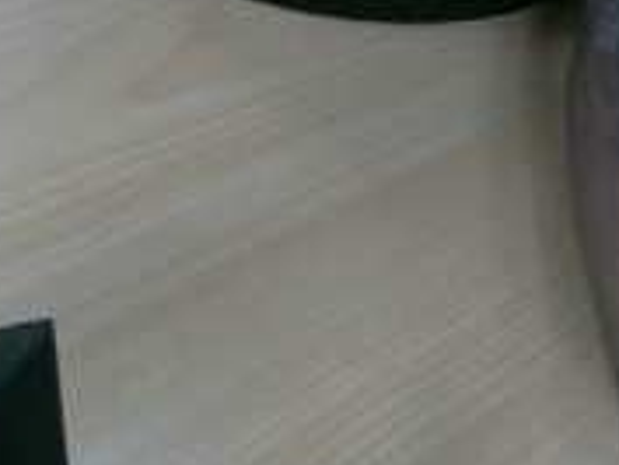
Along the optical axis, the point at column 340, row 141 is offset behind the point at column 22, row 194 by 0.027 metres.
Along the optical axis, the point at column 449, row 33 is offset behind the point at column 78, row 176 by 0.057 metres.
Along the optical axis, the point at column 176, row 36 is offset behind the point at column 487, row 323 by 0.045 metres.
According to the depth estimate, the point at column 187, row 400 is 0.139 metres from the camera.
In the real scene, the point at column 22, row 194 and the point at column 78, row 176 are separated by 0.013 metres, point to point.
